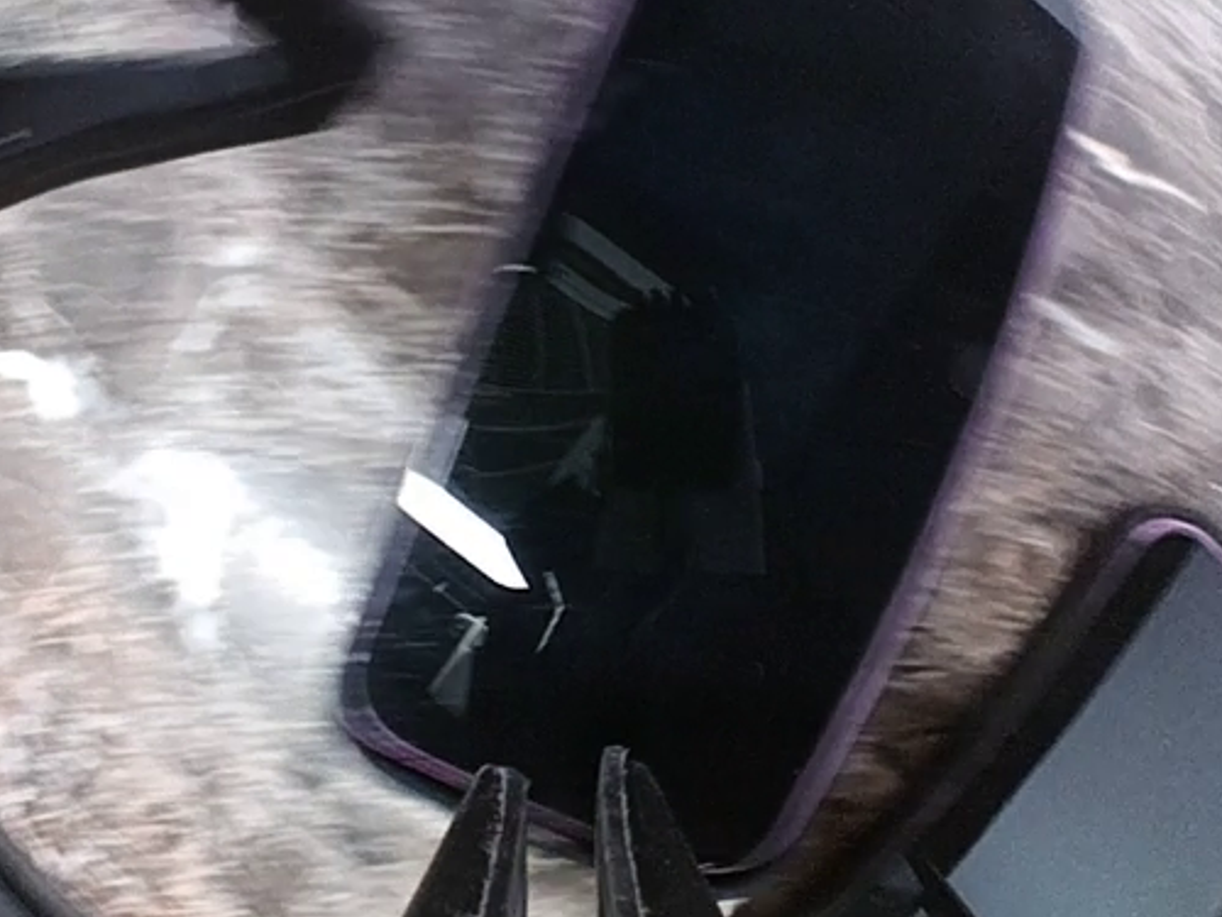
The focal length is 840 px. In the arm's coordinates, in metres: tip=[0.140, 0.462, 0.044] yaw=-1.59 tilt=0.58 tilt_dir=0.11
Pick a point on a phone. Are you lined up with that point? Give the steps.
Phone: at (665, 504)
Spot straight below the gripper: (575, 747)
Error right in the picture ≈ 0.013 m
Error up in the picture ≈ 0.036 m
Picture right, in the arm's axes = (cos(yaw), sin(yaw)) = (cos(-1.59), sin(-1.59)) = (-0.019, -1.000)
Picture up, in the arm's axes = (-sin(yaw), cos(yaw)) = (1.000, -0.019)
Move = error right × picture right + error up × picture up = 0.013 × (-0.019, -1.000) + 0.036 × (1.000, -0.019) = (0.036, -0.014) m
New position = tip + move = (0.140, 0.462) + (0.036, -0.014) = (0.176, 0.448) m
Distance to move = √(0.036² + (-0.014)²) = 0.039 m
Lined up (within 0.02 m)? 0.039 ≥ 0.02, so no
